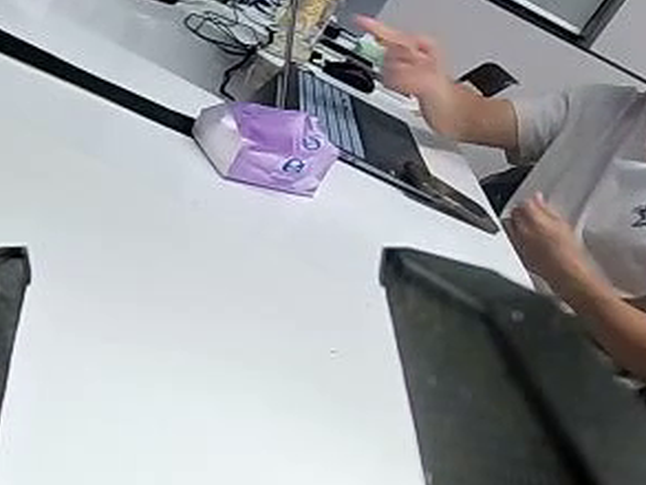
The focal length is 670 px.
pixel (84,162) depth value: 51 centimeters.
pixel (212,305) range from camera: 44 centimeters.
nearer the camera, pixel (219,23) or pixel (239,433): Pixel (239,433).
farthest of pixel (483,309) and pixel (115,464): Pixel (115,464).
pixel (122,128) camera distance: 59 centimeters.
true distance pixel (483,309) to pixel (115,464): 27 centimeters.
